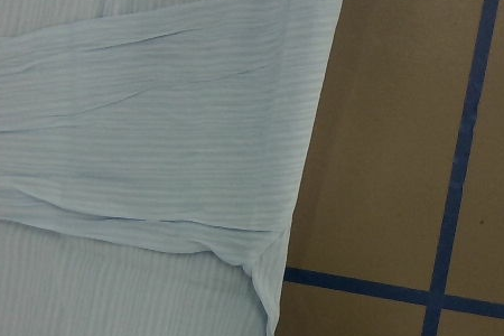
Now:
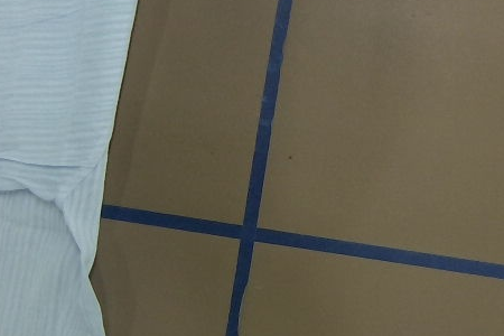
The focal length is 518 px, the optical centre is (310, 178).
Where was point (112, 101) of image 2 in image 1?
[302, 162]
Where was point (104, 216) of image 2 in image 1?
[286, 280]
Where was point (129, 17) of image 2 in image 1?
[322, 76]
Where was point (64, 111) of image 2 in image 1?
[251, 171]
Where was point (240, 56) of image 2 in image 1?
[431, 116]
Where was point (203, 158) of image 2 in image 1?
[390, 222]
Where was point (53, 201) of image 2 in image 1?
[240, 265]
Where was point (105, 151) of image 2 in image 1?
[292, 214]
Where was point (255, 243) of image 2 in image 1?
[443, 311]
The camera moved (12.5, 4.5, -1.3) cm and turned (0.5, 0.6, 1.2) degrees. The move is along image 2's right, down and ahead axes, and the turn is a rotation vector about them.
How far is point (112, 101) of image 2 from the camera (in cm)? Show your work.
Same point in image 1: (302, 162)
Lens distortion: small
Corrected for the turn = (302, 162) rotated by (-0.5, -0.6, -1.2) degrees = (296, 167)
Disparity in x = 296 - 112 = 184 px
Pixels from centre = 296 - 310 = -14 px
Depth = (focal length * move right - pixels from centre * move ahead) / disparity = (518 * 12.5 - (-14) * (-1.3)) / 184 = (6475 - 18.2) / 184 = 6456.8 / 184 = 35.1 cm
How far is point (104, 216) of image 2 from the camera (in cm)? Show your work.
Same point in image 1: (286, 280)
Lens distortion: small
Corrected for the turn = (286, 280) rotated by (-0.5, -0.6, -1.2) degrees = (283, 285)
Disparity in x = 283 - 104 = 179 px
Pixels from centre = 283 - 310 = -27 px
Depth = (focal length * move right - pixels from centre * move ahead) / disparity = (518 * 12.5 - (-27) * (-1.3)) / 179 = (6475 - 35.1) / 179 = 6439.9 / 179 = 36.0 cm
